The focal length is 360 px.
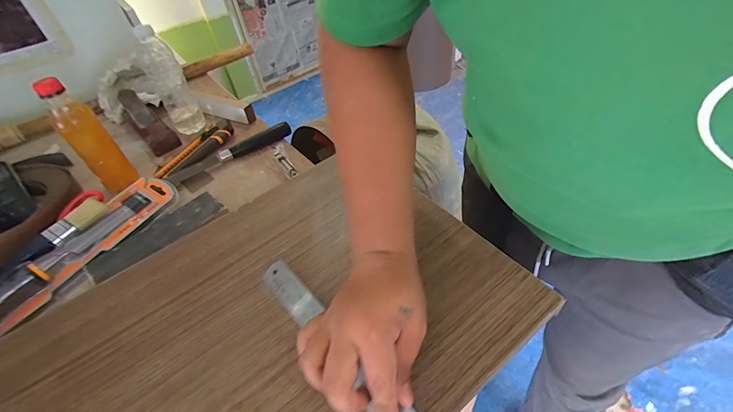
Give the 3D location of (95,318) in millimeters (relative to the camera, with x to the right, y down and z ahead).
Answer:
(-289, 120, 382)

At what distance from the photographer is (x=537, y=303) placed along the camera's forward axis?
1.144ft

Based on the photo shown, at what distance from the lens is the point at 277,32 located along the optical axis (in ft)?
7.12

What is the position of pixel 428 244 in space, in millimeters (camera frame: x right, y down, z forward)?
(71, 44, 408)

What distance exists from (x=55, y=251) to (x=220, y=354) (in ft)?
0.93

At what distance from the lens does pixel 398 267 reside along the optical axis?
0.31 meters

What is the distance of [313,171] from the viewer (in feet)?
1.68

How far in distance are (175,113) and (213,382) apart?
517mm

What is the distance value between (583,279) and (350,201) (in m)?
0.33

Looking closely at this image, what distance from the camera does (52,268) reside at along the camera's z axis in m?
0.44

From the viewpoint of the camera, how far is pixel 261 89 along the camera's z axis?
7.676 ft

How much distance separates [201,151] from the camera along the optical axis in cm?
60.3

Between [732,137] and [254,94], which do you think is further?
[254,94]

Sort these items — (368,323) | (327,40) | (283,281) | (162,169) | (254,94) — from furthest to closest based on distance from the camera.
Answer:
(254,94), (162,169), (283,281), (327,40), (368,323)

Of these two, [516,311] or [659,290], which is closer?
[516,311]

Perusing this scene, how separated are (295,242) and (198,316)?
0.417 ft

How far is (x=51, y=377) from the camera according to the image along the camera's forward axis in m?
0.34

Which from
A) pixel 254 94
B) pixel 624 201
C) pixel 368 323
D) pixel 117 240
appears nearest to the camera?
pixel 624 201

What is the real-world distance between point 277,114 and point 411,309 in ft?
6.56

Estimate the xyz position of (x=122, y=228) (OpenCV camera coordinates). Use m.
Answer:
(-0.334, 0.031, 0.489)

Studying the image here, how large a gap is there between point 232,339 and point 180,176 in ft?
1.07

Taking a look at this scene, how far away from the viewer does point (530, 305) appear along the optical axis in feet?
1.14

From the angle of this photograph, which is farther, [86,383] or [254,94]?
[254,94]
